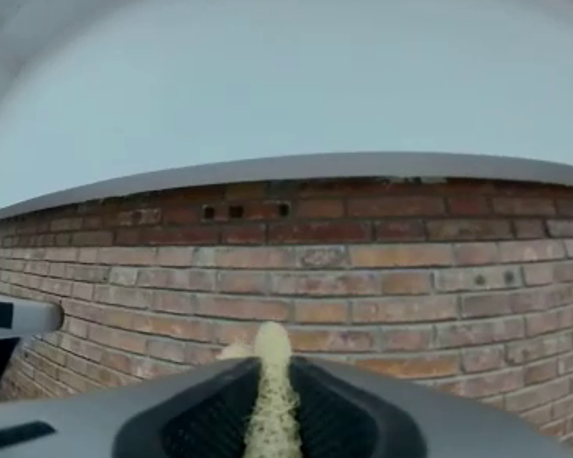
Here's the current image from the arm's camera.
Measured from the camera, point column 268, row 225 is 557mm away.
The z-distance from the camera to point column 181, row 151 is 488mm.
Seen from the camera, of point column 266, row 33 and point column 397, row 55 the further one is point column 266, row 33.
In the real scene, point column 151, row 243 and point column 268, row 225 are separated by 330mm, point to point.
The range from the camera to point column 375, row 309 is 466mm.
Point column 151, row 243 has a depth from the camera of 595mm.
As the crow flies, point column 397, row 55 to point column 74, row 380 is 1290mm.
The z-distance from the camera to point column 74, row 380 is 503mm.
